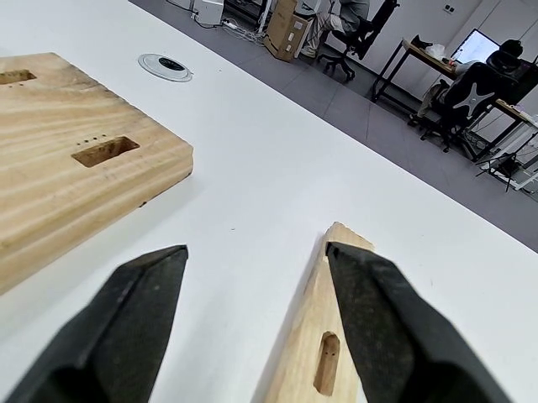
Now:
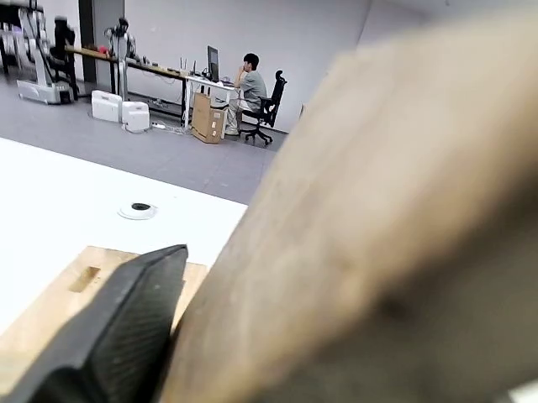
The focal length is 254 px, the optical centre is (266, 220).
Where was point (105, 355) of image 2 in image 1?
on the gripper
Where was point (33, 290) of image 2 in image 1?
out of view
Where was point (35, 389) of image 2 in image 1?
on the gripper
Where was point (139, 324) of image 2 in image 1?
on the gripper
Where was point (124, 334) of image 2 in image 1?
on the gripper
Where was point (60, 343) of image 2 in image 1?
on the gripper
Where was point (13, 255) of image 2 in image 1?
out of view
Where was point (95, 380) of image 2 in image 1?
on the gripper
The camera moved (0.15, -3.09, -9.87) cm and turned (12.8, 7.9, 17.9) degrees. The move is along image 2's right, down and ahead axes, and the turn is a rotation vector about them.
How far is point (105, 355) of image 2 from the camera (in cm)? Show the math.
In image 1: it moves with the camera, so can't triangulate
Depth ≈ 5.3 cm
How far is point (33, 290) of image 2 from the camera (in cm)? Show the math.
In image 1: out of view, so can't triangulate
Depth ≈ 23.7 cm
